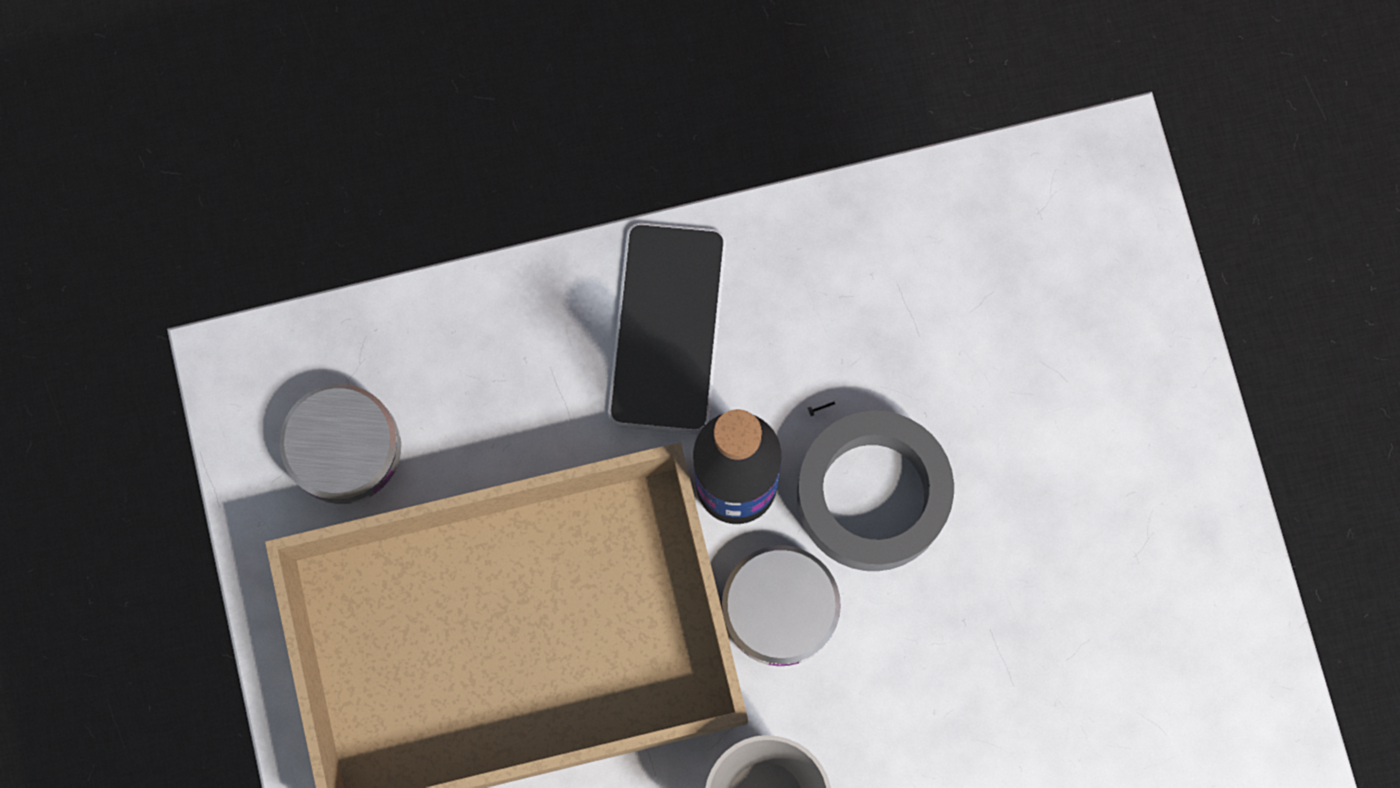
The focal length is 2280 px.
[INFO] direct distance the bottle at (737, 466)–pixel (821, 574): 0.6 ft.
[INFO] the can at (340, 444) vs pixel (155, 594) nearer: The can at (340, 444).
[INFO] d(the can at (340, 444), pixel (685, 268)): 0.9 ft.
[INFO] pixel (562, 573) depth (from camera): 5.5 ft.
